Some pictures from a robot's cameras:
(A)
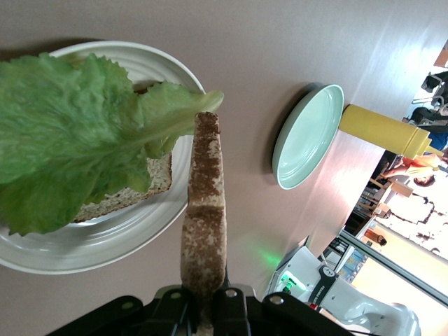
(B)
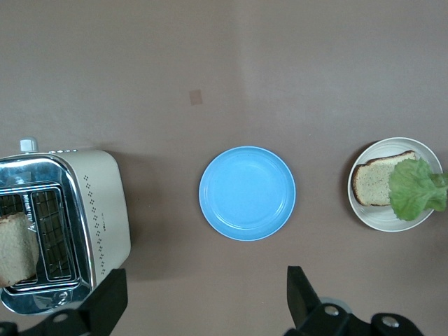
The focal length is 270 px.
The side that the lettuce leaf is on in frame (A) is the left.
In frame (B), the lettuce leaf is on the right.
